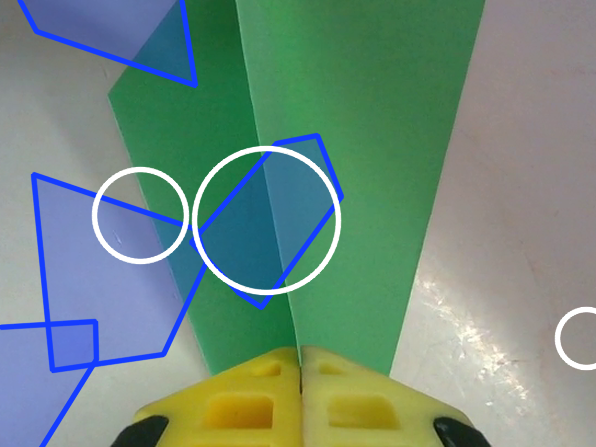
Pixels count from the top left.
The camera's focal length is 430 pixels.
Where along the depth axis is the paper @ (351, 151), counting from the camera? Around 12.9 cm.
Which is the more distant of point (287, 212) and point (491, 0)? Point (491, 0).
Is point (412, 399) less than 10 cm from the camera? Yes.
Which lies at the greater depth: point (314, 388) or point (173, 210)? Point (173, 210).
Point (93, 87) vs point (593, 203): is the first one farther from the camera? No.
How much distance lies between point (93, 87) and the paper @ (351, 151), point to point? Around 7.6 cm.
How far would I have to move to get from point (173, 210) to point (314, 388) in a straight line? Around 6.2 cm.
